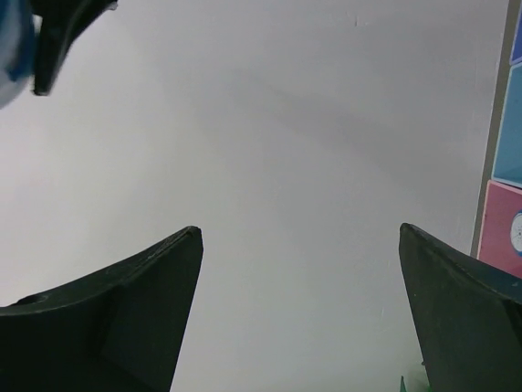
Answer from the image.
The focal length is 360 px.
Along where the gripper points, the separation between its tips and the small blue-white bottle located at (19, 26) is 2.6 cm.
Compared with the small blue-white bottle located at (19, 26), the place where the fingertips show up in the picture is lower.
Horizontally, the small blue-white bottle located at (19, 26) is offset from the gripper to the left.
